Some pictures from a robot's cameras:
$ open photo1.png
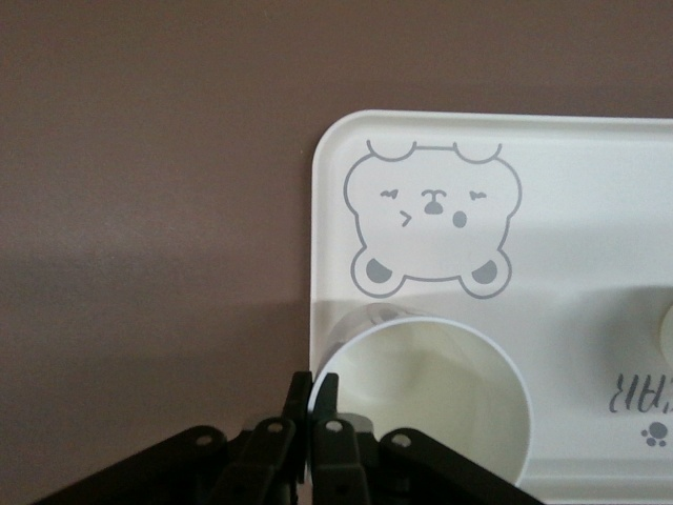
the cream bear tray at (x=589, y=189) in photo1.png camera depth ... 239 mm.
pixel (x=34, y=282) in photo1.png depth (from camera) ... 233 mm.
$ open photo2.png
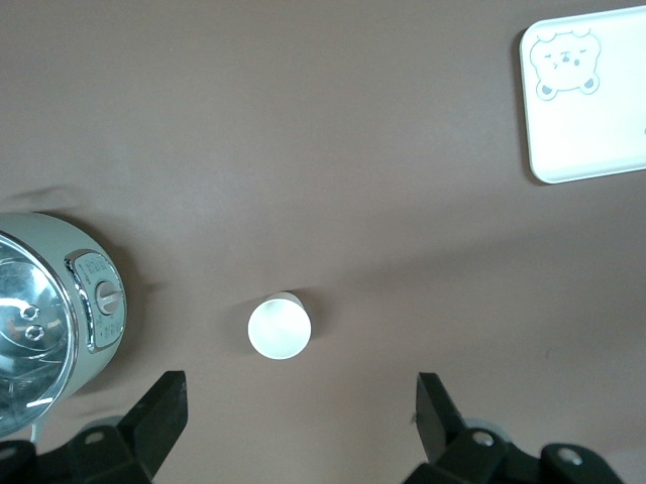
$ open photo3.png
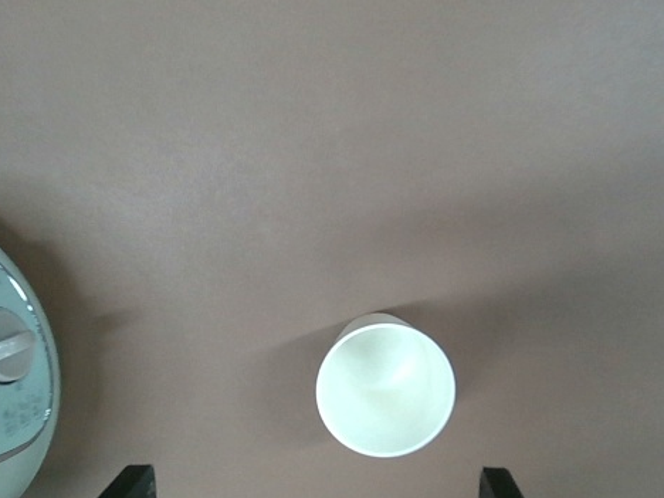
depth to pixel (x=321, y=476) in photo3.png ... 387 mm.
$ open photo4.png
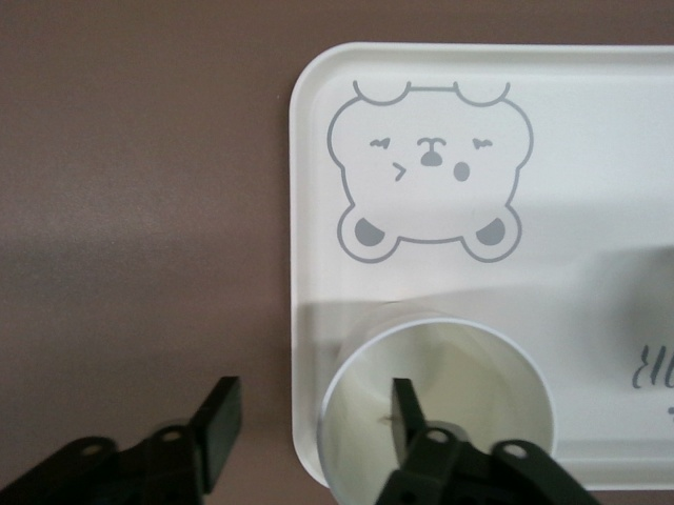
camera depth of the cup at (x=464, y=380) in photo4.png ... 201 mm.
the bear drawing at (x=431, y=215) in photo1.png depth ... 236 mm.
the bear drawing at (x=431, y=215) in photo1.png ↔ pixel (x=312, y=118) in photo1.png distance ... 89 mm.
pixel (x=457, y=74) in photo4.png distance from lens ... 203 mm.
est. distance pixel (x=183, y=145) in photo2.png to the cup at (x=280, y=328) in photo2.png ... 279 mm.
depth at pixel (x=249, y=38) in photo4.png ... 202 mm.
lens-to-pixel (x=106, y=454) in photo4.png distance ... 105 mm.
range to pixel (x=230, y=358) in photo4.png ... 212 mm.
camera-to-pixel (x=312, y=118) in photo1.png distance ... 236 mm.
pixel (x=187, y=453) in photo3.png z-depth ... 388 mm.
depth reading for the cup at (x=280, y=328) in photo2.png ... 482 mm.
